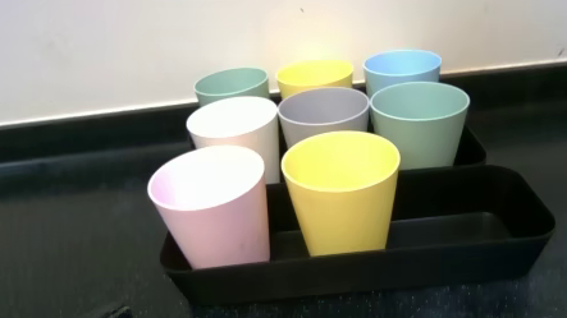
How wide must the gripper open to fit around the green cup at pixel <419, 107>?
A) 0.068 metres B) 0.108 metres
A)
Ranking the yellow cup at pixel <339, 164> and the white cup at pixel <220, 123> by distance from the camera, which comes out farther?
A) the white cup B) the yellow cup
A)
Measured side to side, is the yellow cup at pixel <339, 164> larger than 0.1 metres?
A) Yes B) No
B)
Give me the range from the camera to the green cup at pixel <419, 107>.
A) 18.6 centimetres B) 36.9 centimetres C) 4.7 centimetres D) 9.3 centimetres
B)
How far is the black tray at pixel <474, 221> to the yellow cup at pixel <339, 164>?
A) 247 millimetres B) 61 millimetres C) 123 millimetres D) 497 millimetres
C)
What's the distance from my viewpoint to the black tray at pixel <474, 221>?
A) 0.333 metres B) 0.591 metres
A)
